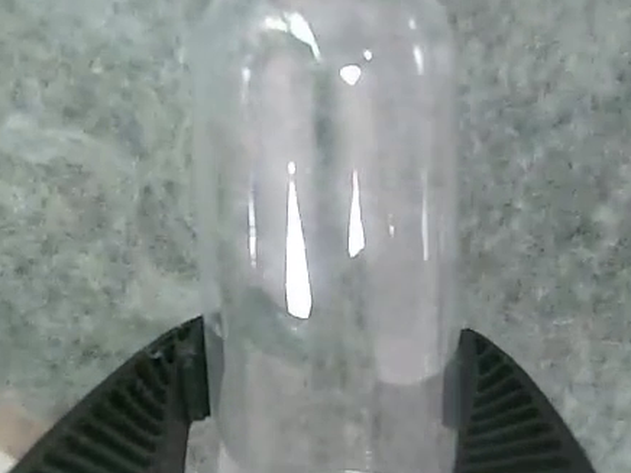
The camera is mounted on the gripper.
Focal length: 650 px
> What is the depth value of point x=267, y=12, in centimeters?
Its depth is about 13.0 centimeters.
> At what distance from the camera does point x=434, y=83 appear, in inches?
5.6 inches, roughly.
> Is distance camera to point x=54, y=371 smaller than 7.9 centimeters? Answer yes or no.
No.
